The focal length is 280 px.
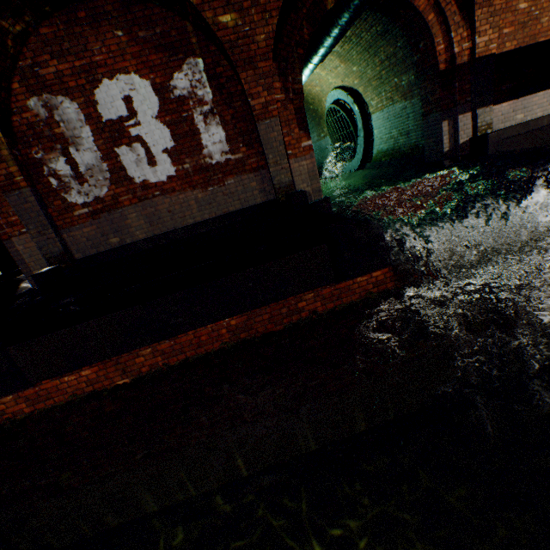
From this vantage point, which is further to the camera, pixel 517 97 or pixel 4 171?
pixel 517 97

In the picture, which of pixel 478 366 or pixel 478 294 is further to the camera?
pixel 478 366

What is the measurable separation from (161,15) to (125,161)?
2640 millimetres

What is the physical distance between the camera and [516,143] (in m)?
6.49

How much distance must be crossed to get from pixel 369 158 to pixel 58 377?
12.0 meters

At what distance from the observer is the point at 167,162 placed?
5703 mm

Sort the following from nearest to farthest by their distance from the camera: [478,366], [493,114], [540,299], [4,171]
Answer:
1. [4,171]
2. [540,299]
3. [478,366]
4. [493,114]

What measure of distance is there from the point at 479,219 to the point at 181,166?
587 cm

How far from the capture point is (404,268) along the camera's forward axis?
16.0ft

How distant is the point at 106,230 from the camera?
5887 mm

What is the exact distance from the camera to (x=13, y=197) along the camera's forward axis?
523cm

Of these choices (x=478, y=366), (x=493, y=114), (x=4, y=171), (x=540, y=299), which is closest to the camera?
(x=4, y=171)

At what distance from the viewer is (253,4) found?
15.2 ft

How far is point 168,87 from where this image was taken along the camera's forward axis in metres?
5.31

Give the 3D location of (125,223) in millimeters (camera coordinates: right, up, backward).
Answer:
(-3223, 1099, -5910)

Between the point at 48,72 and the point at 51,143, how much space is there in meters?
1.18

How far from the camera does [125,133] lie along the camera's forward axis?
542cm

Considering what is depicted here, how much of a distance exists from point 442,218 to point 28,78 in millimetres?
7981

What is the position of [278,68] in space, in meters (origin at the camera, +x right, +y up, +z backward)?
(0.06, 4.08, -5.43)

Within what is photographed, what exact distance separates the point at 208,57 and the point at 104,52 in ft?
6.05

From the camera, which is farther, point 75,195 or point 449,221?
point 75,195

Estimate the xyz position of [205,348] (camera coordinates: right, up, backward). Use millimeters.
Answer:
(-1172, -1245, -4660)

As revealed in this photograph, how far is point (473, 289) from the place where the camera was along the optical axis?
5.54 m
